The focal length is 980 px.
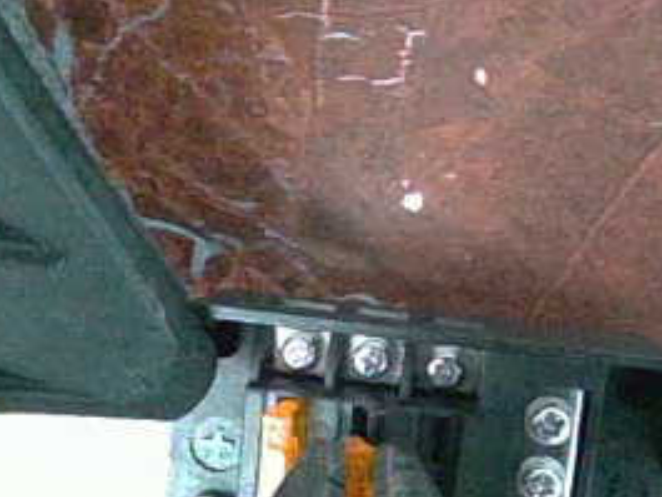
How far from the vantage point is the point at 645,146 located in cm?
17.2

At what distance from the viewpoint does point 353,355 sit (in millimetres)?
157

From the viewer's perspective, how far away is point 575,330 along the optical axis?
0.536 feet

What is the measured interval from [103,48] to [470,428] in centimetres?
9.6

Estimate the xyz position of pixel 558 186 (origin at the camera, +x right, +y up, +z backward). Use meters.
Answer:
(0.040, 0.011, -0.174)

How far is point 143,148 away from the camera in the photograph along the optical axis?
0.184 metres

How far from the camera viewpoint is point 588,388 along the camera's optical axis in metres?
0.147

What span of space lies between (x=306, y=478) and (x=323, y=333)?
0.110 feet

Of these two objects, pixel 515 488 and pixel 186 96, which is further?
pixel 186 96

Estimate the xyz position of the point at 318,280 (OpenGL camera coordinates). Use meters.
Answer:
(-0.002, -0.006, -0.181)

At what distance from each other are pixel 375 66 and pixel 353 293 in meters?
0.041

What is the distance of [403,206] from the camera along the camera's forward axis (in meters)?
0.178

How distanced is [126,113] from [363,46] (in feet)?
0.148

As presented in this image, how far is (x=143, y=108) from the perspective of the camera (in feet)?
0.603

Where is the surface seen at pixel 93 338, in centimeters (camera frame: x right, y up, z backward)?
(-3.2, -1.2, -13.3)

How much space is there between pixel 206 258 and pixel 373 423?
50 mm

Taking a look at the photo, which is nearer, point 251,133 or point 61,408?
point 61,408

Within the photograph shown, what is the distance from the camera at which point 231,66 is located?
0.595 feet

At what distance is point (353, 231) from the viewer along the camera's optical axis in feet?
0.588

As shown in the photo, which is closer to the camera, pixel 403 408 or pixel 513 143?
pixel 403 408

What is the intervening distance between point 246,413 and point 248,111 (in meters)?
0.057
